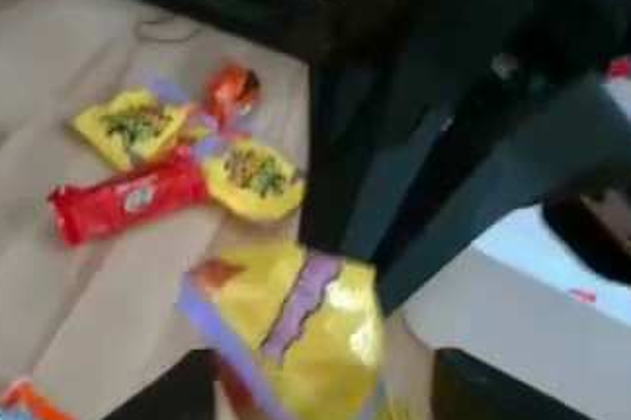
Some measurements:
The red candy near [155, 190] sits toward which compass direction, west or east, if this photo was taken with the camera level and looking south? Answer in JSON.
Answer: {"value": "east"}
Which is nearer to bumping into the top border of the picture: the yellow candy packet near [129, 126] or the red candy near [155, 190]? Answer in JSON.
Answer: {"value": "the yellow candy packet"}
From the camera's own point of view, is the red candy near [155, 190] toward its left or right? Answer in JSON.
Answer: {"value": "left"}
